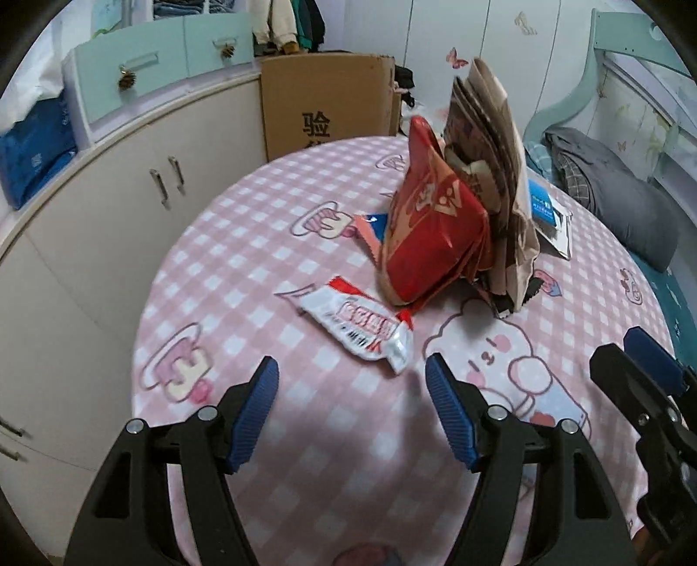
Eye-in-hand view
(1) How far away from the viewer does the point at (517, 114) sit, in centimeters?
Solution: About 105.8 cm.
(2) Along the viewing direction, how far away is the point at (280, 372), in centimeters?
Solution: 13.2 cm from the camera.
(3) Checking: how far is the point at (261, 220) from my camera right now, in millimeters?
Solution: Its depth is about 210 mm.
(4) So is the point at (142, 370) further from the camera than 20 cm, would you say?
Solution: no
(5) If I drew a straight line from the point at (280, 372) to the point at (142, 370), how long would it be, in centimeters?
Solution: Looks like 9.1 cm.
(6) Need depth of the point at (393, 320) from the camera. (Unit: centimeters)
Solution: Depth: 14.3 cm.
